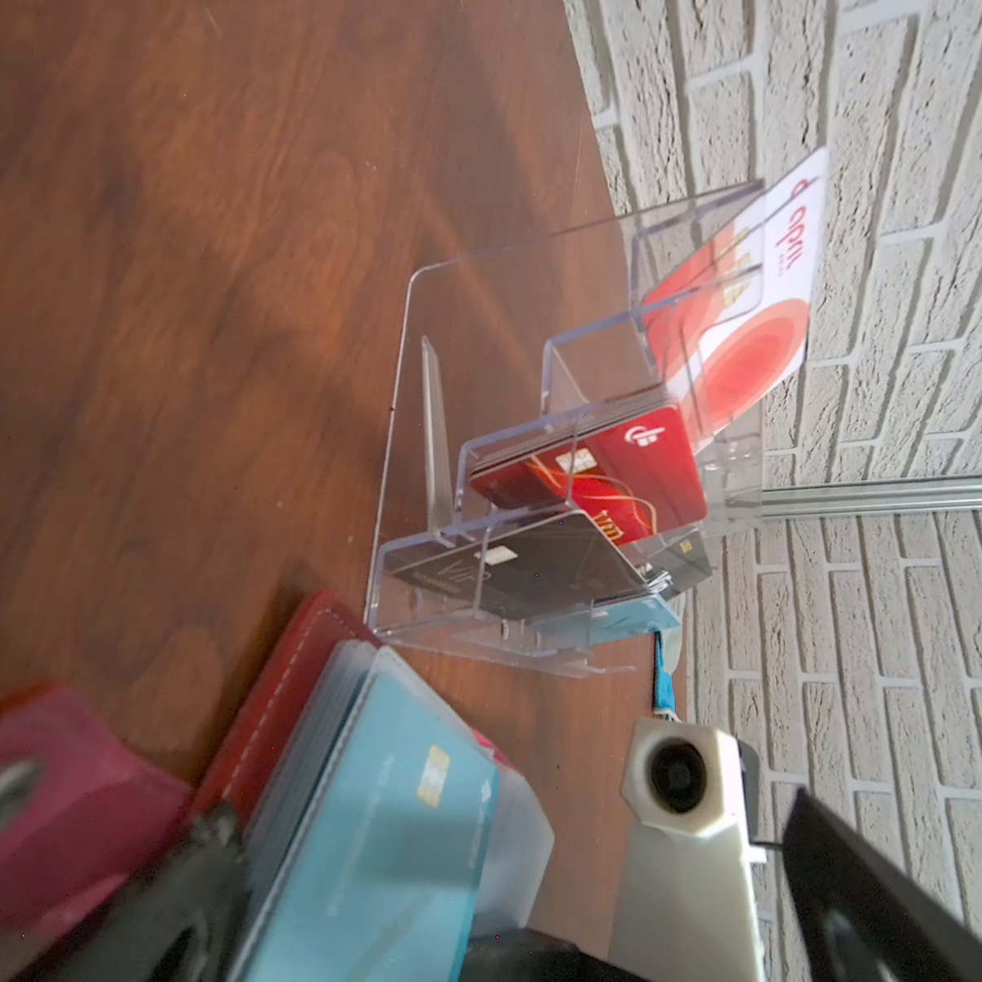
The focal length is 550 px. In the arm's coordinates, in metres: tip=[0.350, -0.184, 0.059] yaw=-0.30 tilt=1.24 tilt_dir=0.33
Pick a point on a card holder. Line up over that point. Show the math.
Card holder: at (288, 706)
Where the gripper would land: (340, 801)
Error right in the image ≈ 0.000 m
Error up in the image ≈ 0.016 m
Image right, in the arm's axes = (cos(yaw), sin(yaw)) = (cos(-0.30), sin(-0.30)) = (0.955, -0.296)
Image up, in the arm's axes = (-sin(yaw), cos(yaw)) = (0.296, 0.955)
Move = error right × image right + error up × image up = 0.000 × (0.955, -0.296) + 0.016 × (0.296, 0.955) = (0.005, 0.015) m
Target = tip + move = (0.350, -0.184) + (0.005, 0.015) = (0.355, -0.169) m
Length of the move = √(0.005² + 0.015²) = 0.016 m
Lined up before moving (within 0.02 m)? 0.016 < 0.02, so yes
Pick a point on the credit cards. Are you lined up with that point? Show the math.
Credit cards: at (371, 817)
Where the gripper would land: (340, 801)
Error right in the image ≈ 0.009 m
Error up in the image ≈ -0.006 m
Image right, in the arm's axes = (cos(yaw), sin(yaw)) = (cos(-0.30), sin(-0.30)) = (0.955, -0.296)
Image up, in the arm's axes = (-sin(yaw), cos(yaw)) = (0.296, 0.955)
Move = error right × image right + error up × image up = 0.009 × (0.955, -0.296) + (-0.006) × (0.296, 0.955) = (0.007, -0.008) m
Target = tip + move = (0.350, -0.184) + (0.007, -0.008) = (0.357, -0.192) m
Length of the move = √(0.007² + (-0.008)²) = 0.011 m
Lined up (within 0.02 m)? 0.011 < 0.02, so yes
